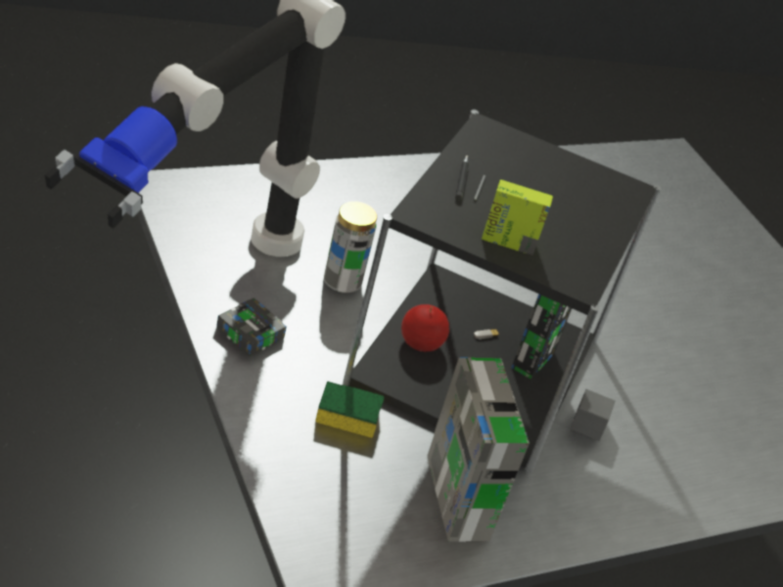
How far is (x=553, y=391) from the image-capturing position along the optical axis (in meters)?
2.004

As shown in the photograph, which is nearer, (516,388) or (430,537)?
(430,537)

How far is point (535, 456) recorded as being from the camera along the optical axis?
185.9 centimetres

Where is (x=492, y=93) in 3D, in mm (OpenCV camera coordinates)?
(340, -672, 4214)

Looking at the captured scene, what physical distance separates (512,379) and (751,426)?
1.346 ft

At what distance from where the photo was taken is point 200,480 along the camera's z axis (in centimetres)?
271.0

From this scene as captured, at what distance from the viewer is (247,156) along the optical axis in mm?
3656

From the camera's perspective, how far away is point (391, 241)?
2245mm

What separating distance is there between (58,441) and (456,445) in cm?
127.7

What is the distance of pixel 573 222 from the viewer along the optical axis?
181.9 centimetres

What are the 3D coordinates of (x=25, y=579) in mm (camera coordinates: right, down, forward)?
(-710, 556, 2439)

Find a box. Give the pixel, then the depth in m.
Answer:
[251,327], 1.961 m

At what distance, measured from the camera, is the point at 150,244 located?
7.007 ft

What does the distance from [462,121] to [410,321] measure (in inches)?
84.87

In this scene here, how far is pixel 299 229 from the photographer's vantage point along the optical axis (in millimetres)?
2159

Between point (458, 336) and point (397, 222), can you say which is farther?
point (458, 336)

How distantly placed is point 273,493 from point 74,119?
2.155 meters

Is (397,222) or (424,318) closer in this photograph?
(397,222)
